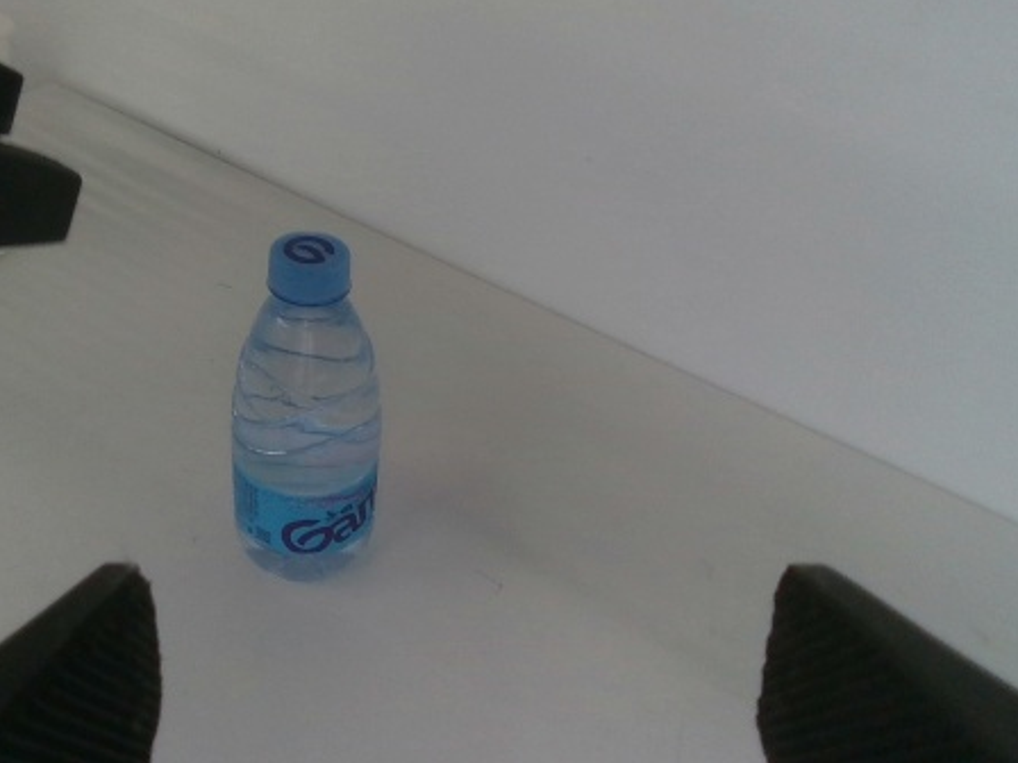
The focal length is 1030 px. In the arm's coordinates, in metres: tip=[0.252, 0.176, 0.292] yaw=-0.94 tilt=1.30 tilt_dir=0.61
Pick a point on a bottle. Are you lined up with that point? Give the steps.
Bottle: pixel (305, 396)
Spot straight below the gripper: below the image
Error right in the image: about -0.038 m
Error up in the image: about 0.246 m
Image right, in the arm's axes = (cos(yaw), sin(yaw)) = (cos(-0.94), sin(-0.94)) = (0.590, -0.808)
Image up, in the arm's axes = (-sin(yaw), cos(yaw)) = (0.808, 0.590)
Move = error right * image right + error up * image up = -0.038 * (0.590, -0.808) + 0.246 * (0.808, 0.590) = (0.176, 0.176) m
New position = tip + move = (0.252, 0.176) + (0.176, 0.176) = (0.428, 0.352) m
Distance to move = sqrt(0.176^2 + 0.176^2) = 0.249 m
Lined up (within 0.02 m)? 0.249 >= 0.02, so no
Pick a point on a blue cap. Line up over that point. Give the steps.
Blue cap: pixel (310, 260)
Spot straight below the gripper: below the image
Error right in the image: about -0.039 m
Error up in the image: about 0.262 m
Image right, in the arm's axes = (cos(yaw), sin(yaw)) = (cos(-0.94), sin(-0.94)) = (0.590, -0.808)
Image up, in the arm's axes = (-sin(yaw), cos(yaw)) = (0.808, 0.590)
Move = error right * image right + error up * image up = -0.039 * (0.590, -0.808) + 0.262 * (0.808, 0.590) = (0.189, 0.186) m
New position = tip + move = (0.252, 0.176) + (0.189, 0.186) = (0.441, 0.362) m
Distance to move = sqrt(0.189^2 + 0.186^2) = 0.265 m
Lined up to begin with (within 0.02 m)? 0.265 >= 0.02, so no
